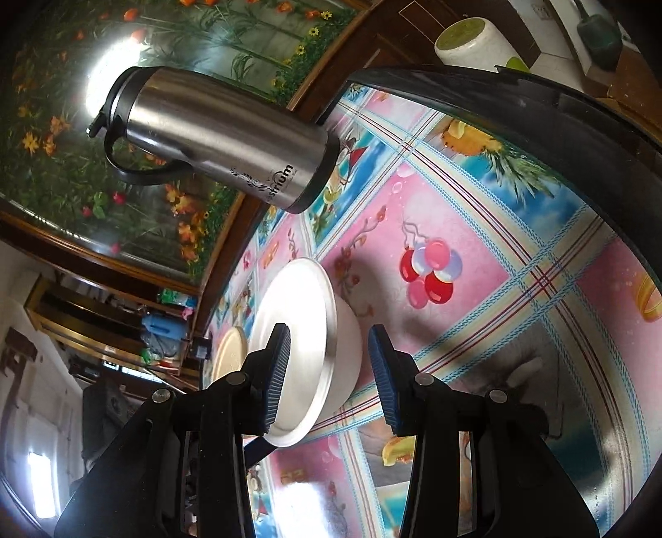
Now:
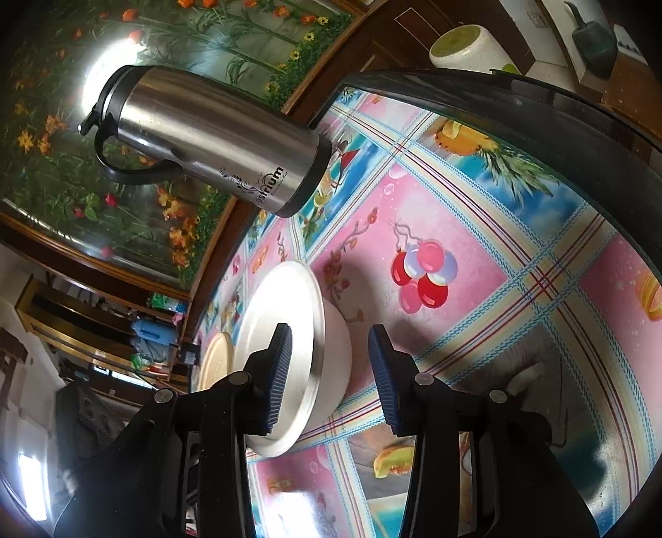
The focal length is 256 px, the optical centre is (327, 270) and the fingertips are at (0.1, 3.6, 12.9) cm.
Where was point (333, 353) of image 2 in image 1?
[344, 346]
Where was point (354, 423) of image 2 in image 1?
[364, 413]
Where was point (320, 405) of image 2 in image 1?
[333, 395]
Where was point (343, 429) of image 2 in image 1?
[353, 419]
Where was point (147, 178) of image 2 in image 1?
[159, 178]
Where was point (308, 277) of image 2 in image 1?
[319, 273]
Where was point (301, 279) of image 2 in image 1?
[312, 276]
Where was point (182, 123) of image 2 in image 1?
[191, 123]
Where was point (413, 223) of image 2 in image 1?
[420, 222]
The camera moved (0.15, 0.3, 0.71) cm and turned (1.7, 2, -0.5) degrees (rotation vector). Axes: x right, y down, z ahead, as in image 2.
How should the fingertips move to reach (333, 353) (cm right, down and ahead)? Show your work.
In image 1: (344, 346)
Lens distortion: small
With the camera's turn undone = (344, 346) rotated by (-1.7, -2, 0.5) degrees = (334, 354)
Disparity in x = 334 - 333 = 1 px, too small to triangulate
Estimated depth: about 13.6 cm
Right of the camera: about 0.3 cm
Down from the camera: about 4.6 cm
From the fingertips = (right, down, depth) - fingertips = (0.3, 4.6, 13.6) - (0.1, 3.6, 12.9) = (0.2, 1.0, 0.7) cm
Between the fingers? maybe
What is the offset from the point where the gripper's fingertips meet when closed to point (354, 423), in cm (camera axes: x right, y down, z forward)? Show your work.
In image 1: (364, 413)
Lens distortion: too large to triangulate
Estimated depth: about 13.4 cm
Right of the camera: about 1.6 cm
Down from the camera: about 9.2 cm
From the fingertips = (right, down, depth) - fingertips = (1.6, 9.2, 13.4) - (0.1, 3.6, 12.9) = (1.5, 5.6, 0.5) cm
Between the fingers? no
